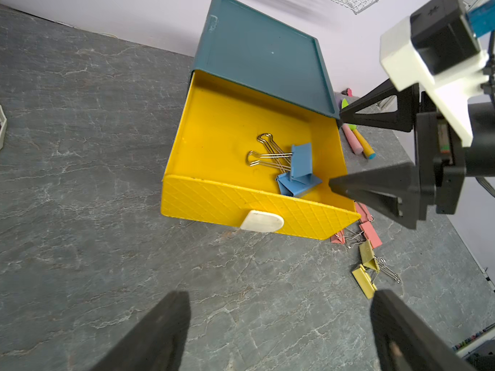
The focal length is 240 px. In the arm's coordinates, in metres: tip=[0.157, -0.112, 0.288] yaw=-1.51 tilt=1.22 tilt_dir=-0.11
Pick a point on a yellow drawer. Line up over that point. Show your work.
Yellow drawer: at (214, 188)
Going straight down, the gripper lands at: (177, 361)
Error right in the picture: about -0.023 m, after correcting for the viewing angle (in raw pixels, the point is right of the landing spot)
Error up in the picture: about 0.089 m
Picture right, in the arm's axes = (cos(yaw), sin(yaw)) = (cos(-1.51), sin(-1.51)) = (0.061, -0.998)
Picture up, in the arm's axes = (-sin(yaw), cos(yaw)) = (0.998, 0.061)
Move = error right * picture right + error up * picture up = -0.023 * (0.061, -0.998) + 0.089 * (0.998, 0.061) = (0.087, 0.028) m
Goal = tip + move = (0.157, -0.112) + (0.087, 0.028) = (0.244, -0.084) m
Distance to move = sqrt(0.087^2 + 0.028^2) = 0.091 m
Lined up before moving (within 0.02 m)? 0.091 >= 0.02, so no
